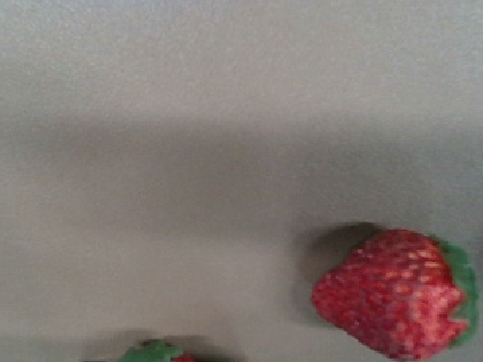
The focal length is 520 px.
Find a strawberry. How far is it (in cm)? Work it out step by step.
Location: (402, 296)
Endpoints: (370, 346), (438, 240)
Apparent span = √((438 - 370)² + (346 - 240)²) = 126 px
Physical span ≈ 3.1 cm
Distance = focal length × physical span / apparent span = 520 × 3.1 / 126 = 12.8 cm
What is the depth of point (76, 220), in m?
0.14
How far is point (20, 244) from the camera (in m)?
0.14
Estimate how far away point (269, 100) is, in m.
0.13
